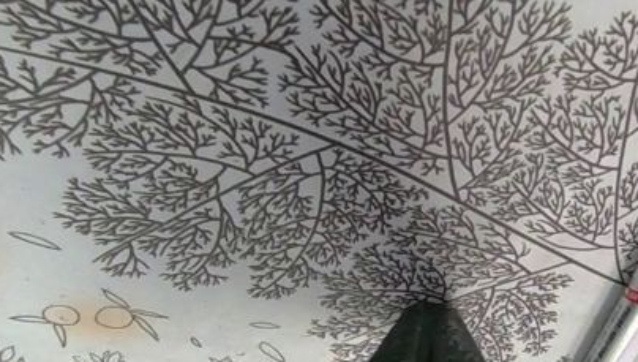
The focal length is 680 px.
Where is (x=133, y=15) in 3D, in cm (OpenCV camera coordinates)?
(-2.4, -2.2, 9.7)

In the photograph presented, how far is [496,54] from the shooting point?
0.105 metres

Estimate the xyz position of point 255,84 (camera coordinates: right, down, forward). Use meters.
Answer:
(-0.009, -0.014, 0.106)

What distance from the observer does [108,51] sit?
10.1cm

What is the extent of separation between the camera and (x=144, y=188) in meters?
0.117

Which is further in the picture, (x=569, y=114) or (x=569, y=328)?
(x=569, y=328)

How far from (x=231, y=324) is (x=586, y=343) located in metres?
0.088

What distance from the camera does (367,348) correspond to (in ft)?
0.498

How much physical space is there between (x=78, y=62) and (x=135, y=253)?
0.038 metres

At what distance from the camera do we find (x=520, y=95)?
11.0cm

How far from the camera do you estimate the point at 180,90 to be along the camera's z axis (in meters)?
0.105

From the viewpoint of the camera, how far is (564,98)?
0.111 meters

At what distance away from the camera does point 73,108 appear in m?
0.106

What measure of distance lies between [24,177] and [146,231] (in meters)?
0.020

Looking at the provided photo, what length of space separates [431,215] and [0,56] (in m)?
0.072

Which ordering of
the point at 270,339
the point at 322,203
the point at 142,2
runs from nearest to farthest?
1. the point at 142,2
2. the point at 322,203
3. the point at 270,339

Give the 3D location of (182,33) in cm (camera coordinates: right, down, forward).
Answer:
(-1.8, -2.0, 10.0)

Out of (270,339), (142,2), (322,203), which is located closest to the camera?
(142,2)

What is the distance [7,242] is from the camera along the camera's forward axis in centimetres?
12.1

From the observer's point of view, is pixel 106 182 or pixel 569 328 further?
pixel 569 328

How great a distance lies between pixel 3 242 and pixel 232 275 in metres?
0.038

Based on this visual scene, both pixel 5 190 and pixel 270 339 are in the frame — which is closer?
pixel 5 190
